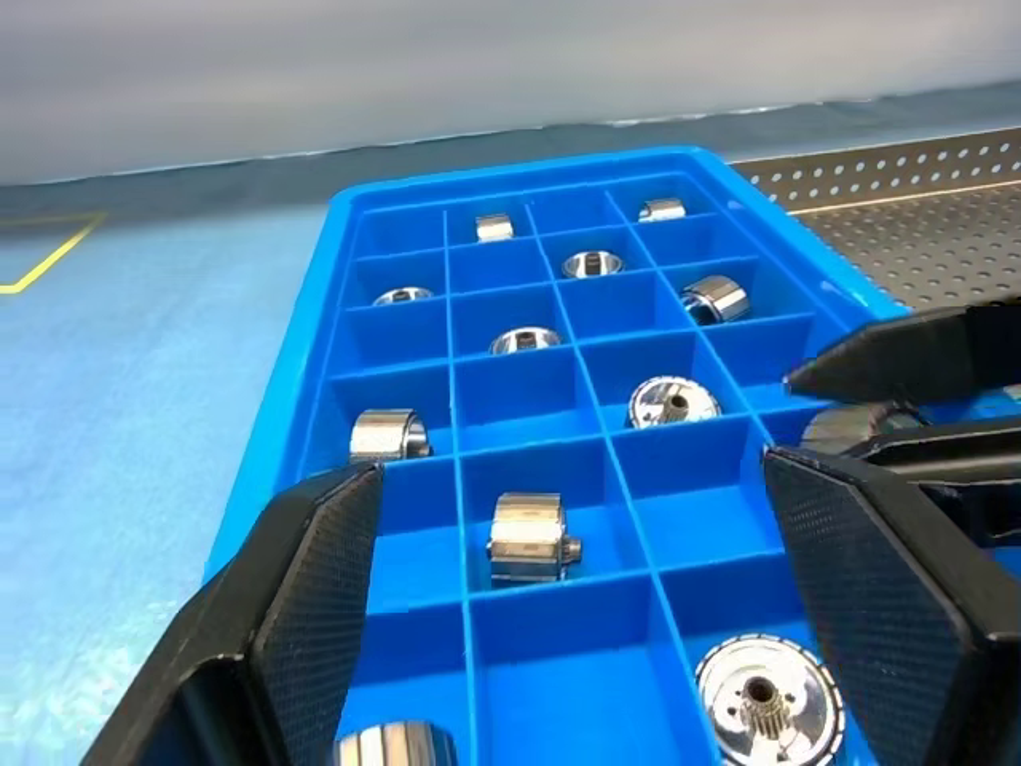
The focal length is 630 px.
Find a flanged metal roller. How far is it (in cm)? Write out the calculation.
Location: (385, 434)
Opposite edges: (352, 436), (427, 433)
Apparent size = sqrt((427 - 352)^2 + (436 - 433)^2) = 75 px
Physical size ≈ 2.8 cm
Distance = focal length * physical size / apparent size = 630 * 2.8 / 75 = 23.5 cm
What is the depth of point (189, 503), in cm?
26.2
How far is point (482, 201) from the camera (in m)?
0.360
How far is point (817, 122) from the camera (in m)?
0.582
